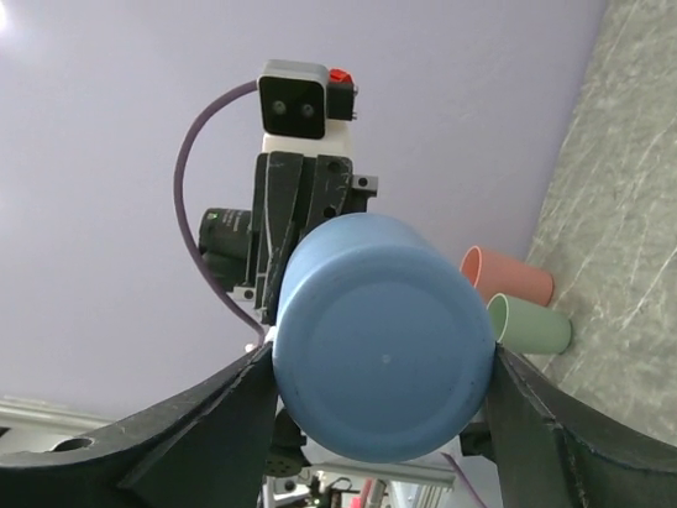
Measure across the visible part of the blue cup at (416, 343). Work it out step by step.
Physical size ≈ 5.7 cm
Edge pixels: (277, 326), (493, 353)
Size in the image = √((493 − 277)² + (353 − 326)²) = 218 px
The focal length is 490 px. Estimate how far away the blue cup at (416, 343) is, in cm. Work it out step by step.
Depth = focal length × physical size ÷ size in the image = 490 × 5.7 ÷ 218 = 12.8 cm
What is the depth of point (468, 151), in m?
0.811
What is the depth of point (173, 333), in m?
0.813
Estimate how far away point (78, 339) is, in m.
0.792
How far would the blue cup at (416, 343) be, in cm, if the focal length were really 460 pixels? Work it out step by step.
Depth = focal length × physical size ÷ size in the image = 460 × 5.7 ÷ 218 = 12.0 cm
